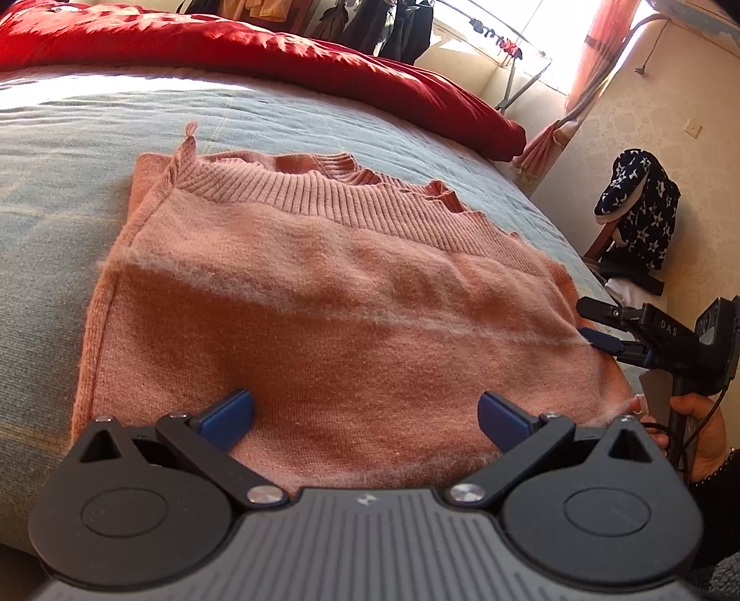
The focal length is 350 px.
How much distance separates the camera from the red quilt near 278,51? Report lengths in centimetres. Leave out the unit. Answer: 55.2
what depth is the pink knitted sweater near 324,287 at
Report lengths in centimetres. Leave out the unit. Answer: 18.3
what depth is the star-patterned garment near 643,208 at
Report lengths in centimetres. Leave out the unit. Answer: 93.6
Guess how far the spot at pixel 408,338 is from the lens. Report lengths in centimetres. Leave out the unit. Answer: 19.2
